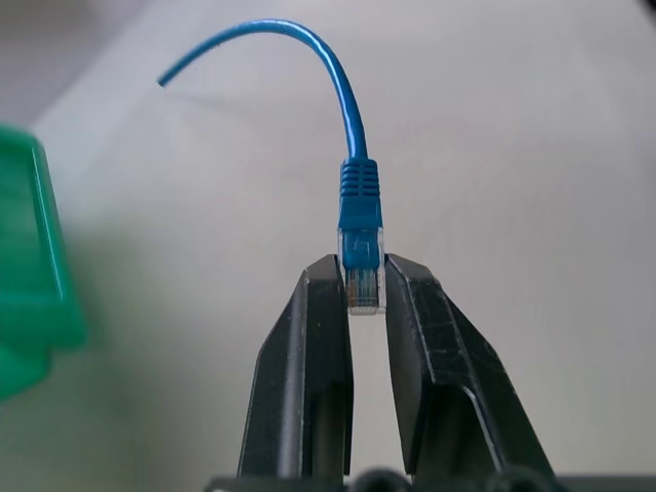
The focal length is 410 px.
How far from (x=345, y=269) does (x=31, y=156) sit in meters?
0.145

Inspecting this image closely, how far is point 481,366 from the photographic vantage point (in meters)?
0.063

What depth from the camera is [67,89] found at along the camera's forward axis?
0.253m

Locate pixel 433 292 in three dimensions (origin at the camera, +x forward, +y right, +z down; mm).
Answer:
(76, 20, 9)

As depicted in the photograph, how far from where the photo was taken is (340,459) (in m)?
0.066

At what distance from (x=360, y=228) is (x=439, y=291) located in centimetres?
2.8

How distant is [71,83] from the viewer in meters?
0.257

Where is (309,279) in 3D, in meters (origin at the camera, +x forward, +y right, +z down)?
(0.081, -0.004, 0.006)

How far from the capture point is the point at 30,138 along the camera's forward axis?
0.529 feet

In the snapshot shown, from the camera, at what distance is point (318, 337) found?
0.066 m

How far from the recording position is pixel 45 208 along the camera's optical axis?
0.500 ft

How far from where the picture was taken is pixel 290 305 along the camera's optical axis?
7.6 cm

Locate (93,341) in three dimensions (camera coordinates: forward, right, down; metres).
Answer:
(0.150, -0.088, 0.035)

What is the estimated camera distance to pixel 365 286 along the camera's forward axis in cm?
9.3

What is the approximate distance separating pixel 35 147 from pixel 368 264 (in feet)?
0.495
